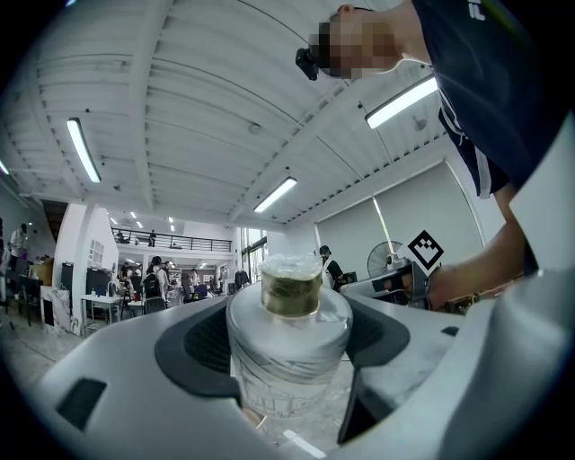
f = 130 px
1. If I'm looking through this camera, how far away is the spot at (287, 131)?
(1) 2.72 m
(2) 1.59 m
2
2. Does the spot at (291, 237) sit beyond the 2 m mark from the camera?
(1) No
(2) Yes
2
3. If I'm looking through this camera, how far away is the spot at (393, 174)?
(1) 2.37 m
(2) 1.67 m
1
